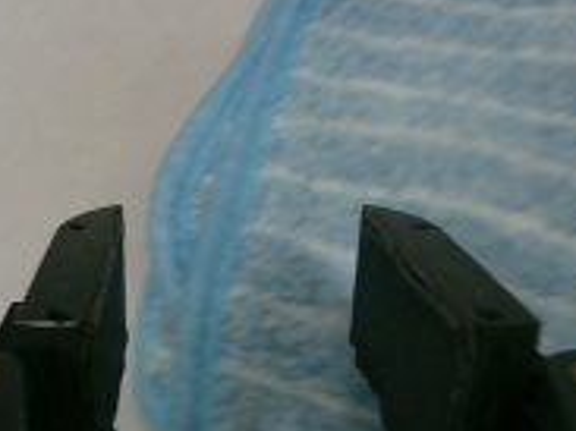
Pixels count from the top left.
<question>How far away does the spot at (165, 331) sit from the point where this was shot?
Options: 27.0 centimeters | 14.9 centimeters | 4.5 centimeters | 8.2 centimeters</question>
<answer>14.9 centimeters</answer>
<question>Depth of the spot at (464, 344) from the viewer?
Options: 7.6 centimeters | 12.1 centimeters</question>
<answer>7.6 centimeters</answer>
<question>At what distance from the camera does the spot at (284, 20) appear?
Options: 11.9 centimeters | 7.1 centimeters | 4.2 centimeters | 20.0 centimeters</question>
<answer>20.0 centimeters</answer>
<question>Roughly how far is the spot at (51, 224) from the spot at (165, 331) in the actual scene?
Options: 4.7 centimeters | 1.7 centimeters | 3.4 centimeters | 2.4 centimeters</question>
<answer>4.7 centimeters</answer>
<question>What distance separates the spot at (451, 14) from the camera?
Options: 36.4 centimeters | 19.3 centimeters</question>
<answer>19.3 centimeters</answer>
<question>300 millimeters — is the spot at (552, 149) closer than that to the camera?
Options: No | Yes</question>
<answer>Yes</answer>
